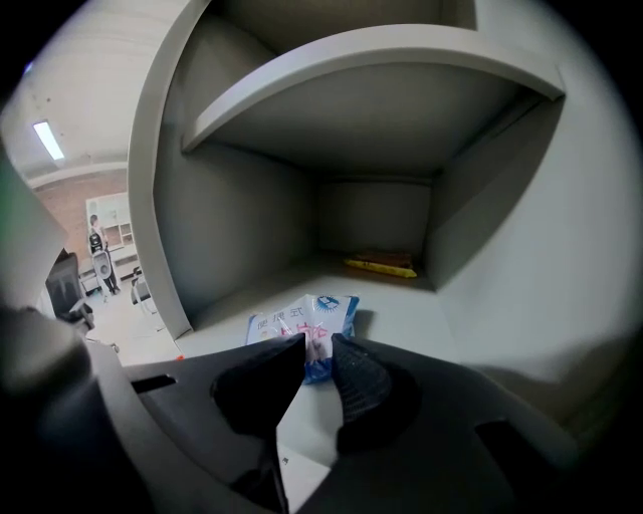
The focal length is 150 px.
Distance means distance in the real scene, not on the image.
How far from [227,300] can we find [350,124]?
25.7cm

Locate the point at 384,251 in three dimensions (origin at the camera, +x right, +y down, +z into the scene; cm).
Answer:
(16.4, -2.0, 38.1)

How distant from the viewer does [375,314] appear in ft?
0.56

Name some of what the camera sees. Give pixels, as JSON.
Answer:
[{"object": "shelf", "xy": [372, 79]}]

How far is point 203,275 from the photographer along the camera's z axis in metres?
0.16

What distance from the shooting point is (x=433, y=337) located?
0.13m

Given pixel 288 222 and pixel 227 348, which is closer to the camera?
pixel 227 348

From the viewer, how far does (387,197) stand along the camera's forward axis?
0.34 m

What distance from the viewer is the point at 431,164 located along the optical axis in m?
0.20

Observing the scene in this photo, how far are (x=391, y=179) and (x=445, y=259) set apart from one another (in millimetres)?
231

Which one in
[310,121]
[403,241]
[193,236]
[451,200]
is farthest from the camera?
[403,241]

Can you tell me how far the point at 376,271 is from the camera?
287 mm

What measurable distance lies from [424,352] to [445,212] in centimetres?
21.5

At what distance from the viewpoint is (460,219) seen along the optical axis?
0.489 ft

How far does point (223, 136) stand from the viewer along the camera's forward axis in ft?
0.40

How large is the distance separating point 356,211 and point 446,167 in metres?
0.23

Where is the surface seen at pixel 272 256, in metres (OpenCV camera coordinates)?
(-0.093, -0.005, 0.281)

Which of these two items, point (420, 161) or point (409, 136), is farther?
point (420, 161)
